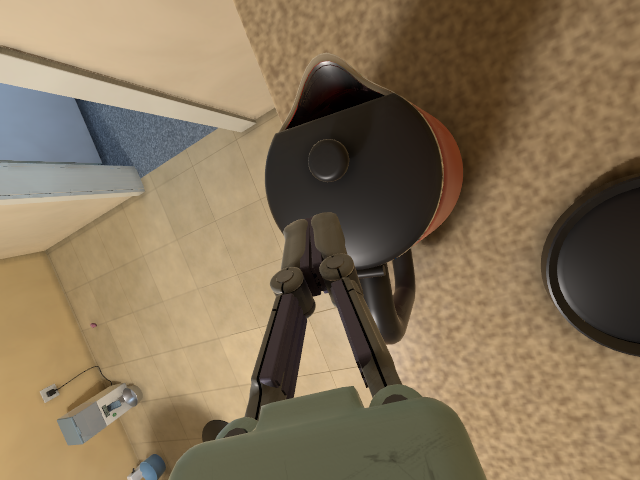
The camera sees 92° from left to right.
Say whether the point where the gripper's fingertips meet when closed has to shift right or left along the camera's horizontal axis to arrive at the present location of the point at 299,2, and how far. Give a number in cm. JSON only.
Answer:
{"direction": "left", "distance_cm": 2.3}

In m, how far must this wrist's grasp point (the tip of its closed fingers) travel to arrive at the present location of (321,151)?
0.07

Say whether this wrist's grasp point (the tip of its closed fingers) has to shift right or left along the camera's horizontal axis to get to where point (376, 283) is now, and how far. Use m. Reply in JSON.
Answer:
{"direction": "right", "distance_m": 0.041}

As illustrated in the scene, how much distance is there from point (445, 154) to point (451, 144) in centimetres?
6.9

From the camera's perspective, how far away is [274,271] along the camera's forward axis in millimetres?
1548

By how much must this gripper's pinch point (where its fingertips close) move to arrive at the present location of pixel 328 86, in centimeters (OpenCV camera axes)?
(0.8, -11.0, 8.5)

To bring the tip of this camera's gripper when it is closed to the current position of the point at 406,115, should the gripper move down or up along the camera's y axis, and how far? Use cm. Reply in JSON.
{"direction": "up", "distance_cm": 7.5}

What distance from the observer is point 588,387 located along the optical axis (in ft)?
1.14

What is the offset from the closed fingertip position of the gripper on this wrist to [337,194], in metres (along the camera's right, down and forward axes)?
(0.013, -0.033, 0.065)

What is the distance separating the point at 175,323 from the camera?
1.89m

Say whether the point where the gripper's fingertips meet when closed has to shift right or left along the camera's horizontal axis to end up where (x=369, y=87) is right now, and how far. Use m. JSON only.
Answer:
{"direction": "right", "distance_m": 0.032}

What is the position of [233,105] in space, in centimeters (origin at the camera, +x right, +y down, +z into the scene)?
(-33.9, -52.7, 121.2)

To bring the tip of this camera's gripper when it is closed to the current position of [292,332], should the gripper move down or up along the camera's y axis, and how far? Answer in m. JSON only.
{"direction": "down", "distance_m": 0.024}

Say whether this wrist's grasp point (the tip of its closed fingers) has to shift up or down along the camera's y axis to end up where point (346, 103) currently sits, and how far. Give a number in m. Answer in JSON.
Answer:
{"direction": "up", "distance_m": 0.120}

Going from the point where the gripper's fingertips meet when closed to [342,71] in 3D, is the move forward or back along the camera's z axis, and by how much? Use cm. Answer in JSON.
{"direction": "forward", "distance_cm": 6.7}

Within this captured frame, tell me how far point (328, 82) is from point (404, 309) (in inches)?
7.53

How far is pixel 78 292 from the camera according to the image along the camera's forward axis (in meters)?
2.19

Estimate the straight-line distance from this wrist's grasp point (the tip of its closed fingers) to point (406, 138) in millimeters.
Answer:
93

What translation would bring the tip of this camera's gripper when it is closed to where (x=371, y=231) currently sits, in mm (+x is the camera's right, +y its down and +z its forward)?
(34, -10, 63)
